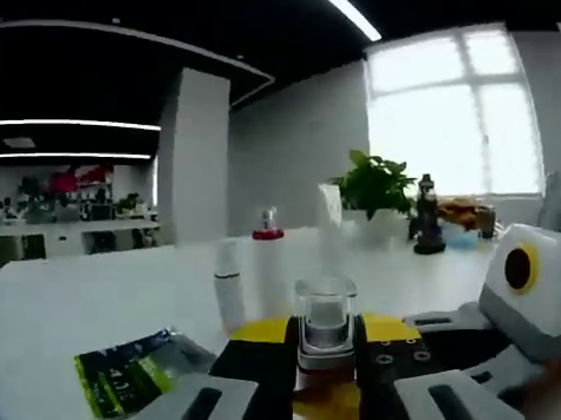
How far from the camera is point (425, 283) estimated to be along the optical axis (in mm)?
414

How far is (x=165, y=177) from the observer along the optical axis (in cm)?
264.8

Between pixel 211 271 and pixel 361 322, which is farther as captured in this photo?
pixel 211 271

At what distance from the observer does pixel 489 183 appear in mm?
1548

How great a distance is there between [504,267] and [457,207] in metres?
0.960

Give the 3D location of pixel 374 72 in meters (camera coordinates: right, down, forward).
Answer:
(0.954, -1.464, 2.221)

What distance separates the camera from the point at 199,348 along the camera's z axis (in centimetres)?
25.5

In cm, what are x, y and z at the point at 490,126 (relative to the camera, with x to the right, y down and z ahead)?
(176.8, -71.8, 148.8)

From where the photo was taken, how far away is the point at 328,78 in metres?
2.620

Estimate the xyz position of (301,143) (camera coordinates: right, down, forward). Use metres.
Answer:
(0.246, -0.804, 2.943)

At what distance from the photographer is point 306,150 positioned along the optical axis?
2899mm

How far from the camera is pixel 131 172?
4.447 metres

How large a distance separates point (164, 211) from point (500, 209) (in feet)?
10.875

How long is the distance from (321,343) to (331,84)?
2.978 metres

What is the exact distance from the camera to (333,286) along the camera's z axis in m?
0.113

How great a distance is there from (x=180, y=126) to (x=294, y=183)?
1.526 metres

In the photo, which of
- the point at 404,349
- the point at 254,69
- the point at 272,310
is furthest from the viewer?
the point at 254,69

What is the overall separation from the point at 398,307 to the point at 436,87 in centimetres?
232.7

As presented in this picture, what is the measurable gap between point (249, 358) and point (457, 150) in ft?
7.648

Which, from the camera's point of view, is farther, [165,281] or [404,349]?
[165,281]

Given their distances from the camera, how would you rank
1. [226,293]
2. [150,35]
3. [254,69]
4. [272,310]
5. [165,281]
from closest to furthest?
[226,293], [272,310], [165,281], [150,35], [254,69]

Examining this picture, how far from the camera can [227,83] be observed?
2896 millimetres

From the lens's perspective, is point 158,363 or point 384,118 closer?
point 158,363
